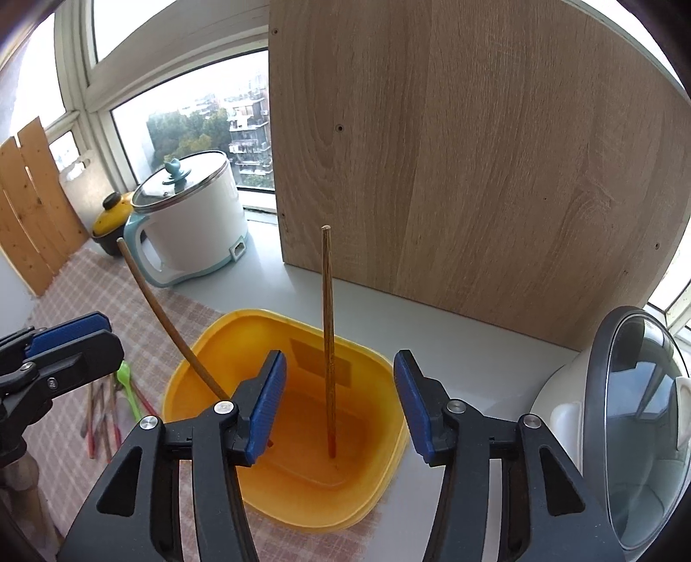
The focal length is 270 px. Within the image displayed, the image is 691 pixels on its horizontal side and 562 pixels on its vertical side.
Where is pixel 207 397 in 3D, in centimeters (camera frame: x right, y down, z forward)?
(-10.0, 8.2, 16.8)

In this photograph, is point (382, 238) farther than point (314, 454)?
Yes

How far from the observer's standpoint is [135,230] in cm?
27.1

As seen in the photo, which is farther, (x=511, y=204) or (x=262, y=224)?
(x=262, y=224)

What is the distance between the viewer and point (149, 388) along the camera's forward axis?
0.266 metres

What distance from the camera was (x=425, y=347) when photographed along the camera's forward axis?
30.7 centimetres

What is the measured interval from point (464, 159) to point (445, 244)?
0.100 meters

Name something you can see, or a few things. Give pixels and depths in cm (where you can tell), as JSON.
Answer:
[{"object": "yellow container", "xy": [185, 396], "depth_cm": 14.7}, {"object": "green spoon", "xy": [129, 389], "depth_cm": 25.0}, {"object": "wooden board", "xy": [475, 164], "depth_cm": 21.1}, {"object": "glass lid", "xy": [626, 411]}]

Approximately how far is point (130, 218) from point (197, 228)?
0.361 ft

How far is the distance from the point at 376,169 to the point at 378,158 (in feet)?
0.041

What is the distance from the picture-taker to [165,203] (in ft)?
0.901

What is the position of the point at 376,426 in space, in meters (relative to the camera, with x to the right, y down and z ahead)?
(0.030, 0.115, 0.199)

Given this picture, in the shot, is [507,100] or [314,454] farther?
[314,454]

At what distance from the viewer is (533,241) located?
8.95 inches

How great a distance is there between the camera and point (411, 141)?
0.730ft

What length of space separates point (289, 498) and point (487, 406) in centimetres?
23.6

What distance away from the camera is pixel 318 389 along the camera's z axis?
240mm

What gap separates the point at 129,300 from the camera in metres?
0.360
